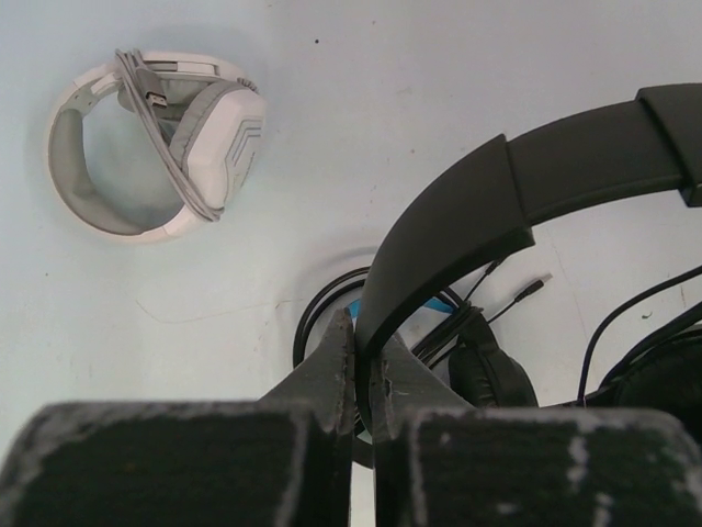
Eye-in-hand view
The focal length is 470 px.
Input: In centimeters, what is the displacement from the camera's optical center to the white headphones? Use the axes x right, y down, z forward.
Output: [-14.3, -12.0, 39.5]
